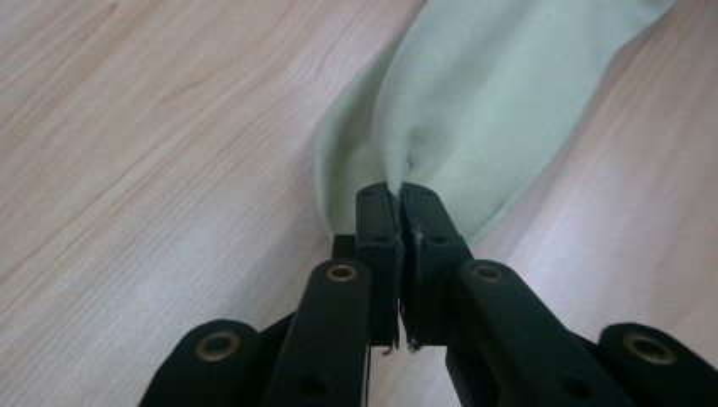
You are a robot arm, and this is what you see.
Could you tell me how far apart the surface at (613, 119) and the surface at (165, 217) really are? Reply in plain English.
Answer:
The estimated distance from the surface at (165, 217) to the surface at (613, 119) is 20.6 centimetres.
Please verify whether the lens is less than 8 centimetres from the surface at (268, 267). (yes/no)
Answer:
no
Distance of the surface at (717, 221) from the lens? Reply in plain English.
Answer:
The range from the camera to the surface at (717, 221) is 15.6 centimetres.
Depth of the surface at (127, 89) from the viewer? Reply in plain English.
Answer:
Along the camera's viewing axis, the surface at (127, 89) is 17.3 centimetres out.
